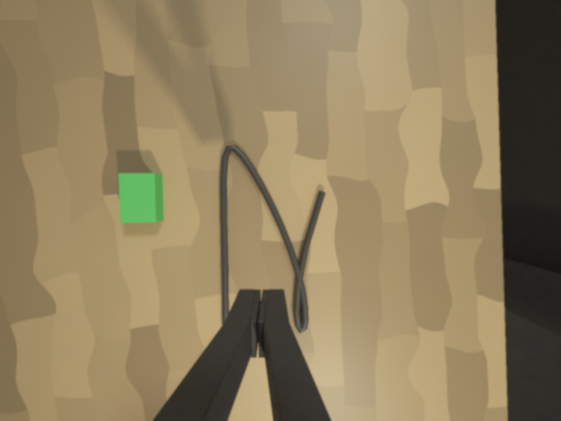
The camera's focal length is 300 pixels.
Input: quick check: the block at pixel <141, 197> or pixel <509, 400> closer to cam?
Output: The block at pixel <141, 197>.
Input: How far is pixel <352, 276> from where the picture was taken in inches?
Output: 9.8 in.
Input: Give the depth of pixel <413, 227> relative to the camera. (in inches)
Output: 9.9 in.
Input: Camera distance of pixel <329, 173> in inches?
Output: 9.6 in.
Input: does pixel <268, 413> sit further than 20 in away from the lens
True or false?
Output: False.
